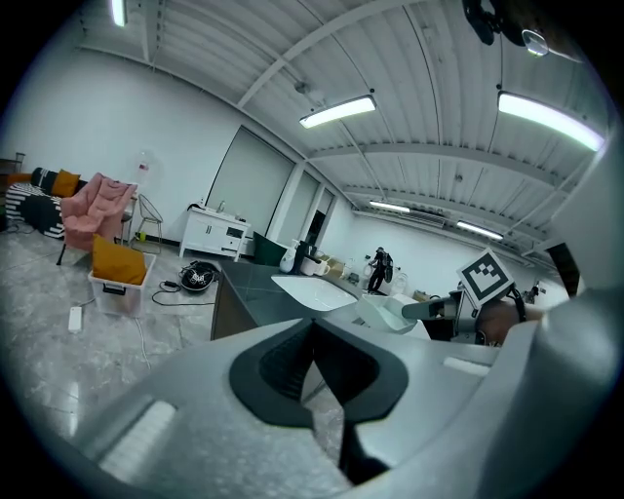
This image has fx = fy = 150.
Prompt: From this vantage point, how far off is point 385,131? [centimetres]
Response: about 178.9 centimetres

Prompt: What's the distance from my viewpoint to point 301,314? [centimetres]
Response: about 41.9 centimetres

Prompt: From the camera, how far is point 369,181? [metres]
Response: about 3.690 metres

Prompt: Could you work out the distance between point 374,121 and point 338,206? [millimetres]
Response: about 3367 millimetres

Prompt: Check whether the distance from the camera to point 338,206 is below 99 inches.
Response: no

